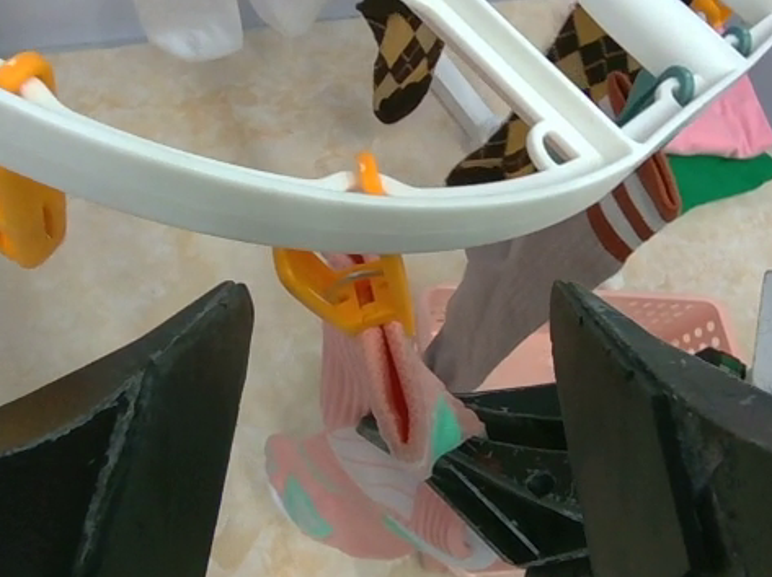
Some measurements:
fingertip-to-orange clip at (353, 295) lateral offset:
1.0 cm to the left
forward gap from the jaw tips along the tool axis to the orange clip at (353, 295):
0.7 cm
